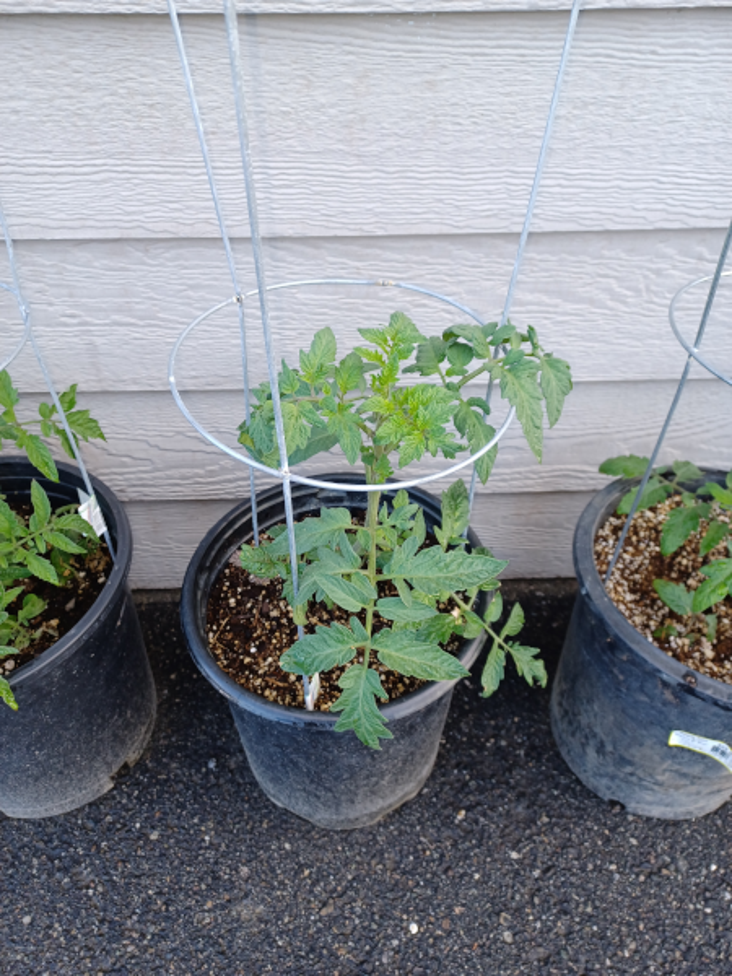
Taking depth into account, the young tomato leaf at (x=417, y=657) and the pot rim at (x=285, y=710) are 16.0 cm apart.
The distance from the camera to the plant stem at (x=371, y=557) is 95.7 cm.
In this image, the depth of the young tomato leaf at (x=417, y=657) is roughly 89.1 cm.
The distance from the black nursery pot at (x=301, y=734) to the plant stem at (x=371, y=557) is 19.3 cm.
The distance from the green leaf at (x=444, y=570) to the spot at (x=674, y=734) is 33.4 cm.
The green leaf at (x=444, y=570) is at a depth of 89.7 cm.
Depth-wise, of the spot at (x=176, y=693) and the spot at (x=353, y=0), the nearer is the spot at (x=353, y=0).
